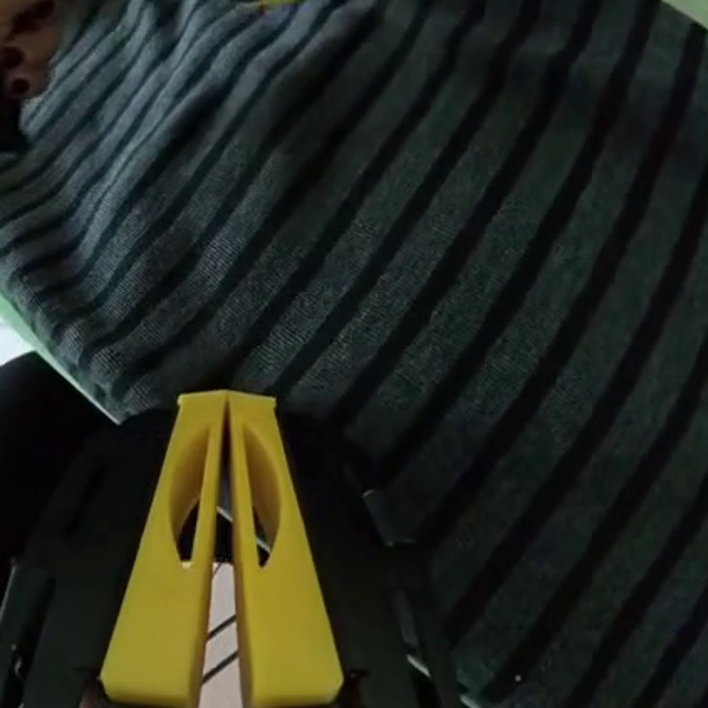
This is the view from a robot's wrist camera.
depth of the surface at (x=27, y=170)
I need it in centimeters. 31.4
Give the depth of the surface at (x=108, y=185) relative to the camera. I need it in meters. 0.281
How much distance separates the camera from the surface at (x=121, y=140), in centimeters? 29.5
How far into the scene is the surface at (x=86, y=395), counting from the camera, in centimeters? 23.8
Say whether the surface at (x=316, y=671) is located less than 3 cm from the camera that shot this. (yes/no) no
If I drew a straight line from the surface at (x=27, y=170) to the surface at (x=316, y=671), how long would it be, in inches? 16.3
